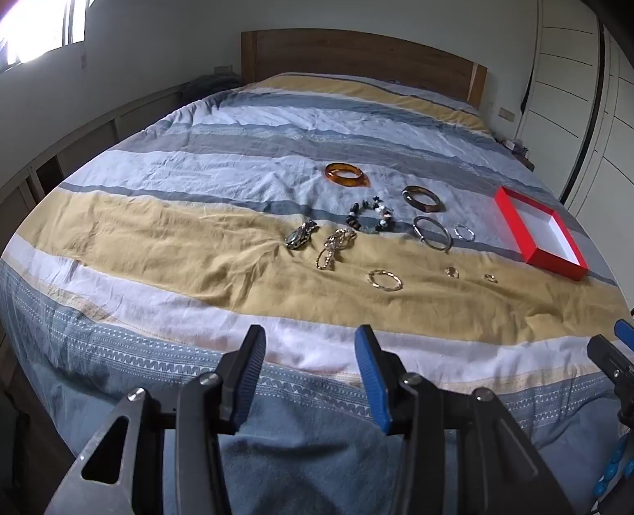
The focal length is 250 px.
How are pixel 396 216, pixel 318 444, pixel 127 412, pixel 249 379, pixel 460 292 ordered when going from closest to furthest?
pixel 127 412
pixel 249 379
pixel 318 444
pixel 460 292
pixel 396 216

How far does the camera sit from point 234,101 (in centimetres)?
104.0

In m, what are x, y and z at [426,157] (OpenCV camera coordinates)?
(0.298, -0.273, 0.605)

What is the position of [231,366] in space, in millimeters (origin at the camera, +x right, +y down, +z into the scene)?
(-31, 40, 83)

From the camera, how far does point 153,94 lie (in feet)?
3.86

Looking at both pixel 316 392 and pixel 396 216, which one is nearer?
pixel 316 392

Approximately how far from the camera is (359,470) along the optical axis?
0.398ft

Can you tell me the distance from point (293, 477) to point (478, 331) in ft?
0.78

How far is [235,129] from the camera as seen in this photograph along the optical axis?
65.3 centimetres

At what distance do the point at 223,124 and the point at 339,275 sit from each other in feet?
2.31

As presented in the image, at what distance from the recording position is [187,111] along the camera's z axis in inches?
31.45

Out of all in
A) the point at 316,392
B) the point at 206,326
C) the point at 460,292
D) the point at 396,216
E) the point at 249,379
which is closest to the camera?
the point at 249,379

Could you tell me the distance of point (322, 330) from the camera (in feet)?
0.75

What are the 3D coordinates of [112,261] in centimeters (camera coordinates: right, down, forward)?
(-28.1, 0.3, 26.5)

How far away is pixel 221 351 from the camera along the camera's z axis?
20.8 cm

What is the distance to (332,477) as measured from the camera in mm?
119

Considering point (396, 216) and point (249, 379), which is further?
point (396, 216)

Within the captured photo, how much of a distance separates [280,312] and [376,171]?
14.15 inches

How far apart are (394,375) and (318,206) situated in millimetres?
324

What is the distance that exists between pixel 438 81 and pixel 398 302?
1.93 m

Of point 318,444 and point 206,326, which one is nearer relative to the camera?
point 318,444

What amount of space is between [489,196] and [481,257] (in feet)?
0.84

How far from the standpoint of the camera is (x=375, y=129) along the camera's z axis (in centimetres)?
76.7
